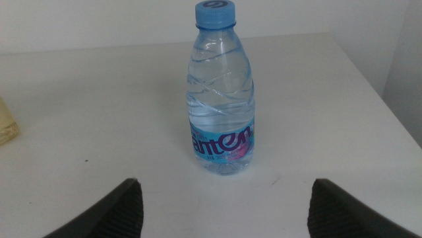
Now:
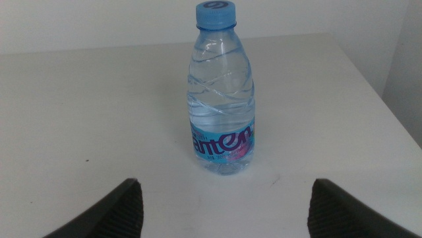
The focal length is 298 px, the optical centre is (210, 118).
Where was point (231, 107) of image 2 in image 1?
[230, 107]
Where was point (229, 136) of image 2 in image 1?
[229, 136]
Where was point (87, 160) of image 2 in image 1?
[86, 161]
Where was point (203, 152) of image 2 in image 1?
[202, 152]
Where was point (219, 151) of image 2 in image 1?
[219, 151]
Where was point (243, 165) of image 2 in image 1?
[243, 165]
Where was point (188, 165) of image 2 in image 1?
[188, 165]
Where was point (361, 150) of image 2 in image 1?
[361, 150]
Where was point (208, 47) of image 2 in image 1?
[207, 47]
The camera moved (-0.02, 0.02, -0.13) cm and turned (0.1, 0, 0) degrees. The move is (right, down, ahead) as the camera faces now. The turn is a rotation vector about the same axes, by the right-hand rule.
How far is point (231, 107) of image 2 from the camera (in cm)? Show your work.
Same point in image 1: (230, 107)
Lens distortion: small
Without the rotation = (230, 107) rotated by (-0.1, 0, 0) degrees = (230, 108)
Disparity in x = 230 − 231 = -1 px, too small to triangulate
Depth by eye ≈ 26.6 cm
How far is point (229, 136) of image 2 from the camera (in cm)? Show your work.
Same point in image 1: (229, 136)
Lens distortion: small
Without the rotation = (229, 136) rotated by (-0.1, 0, 0) degrees = (229, 137)
Disparity in y = 137 − 136 = 1 px, too small to triangulate
Depth by eye ≈ 28.1 cm
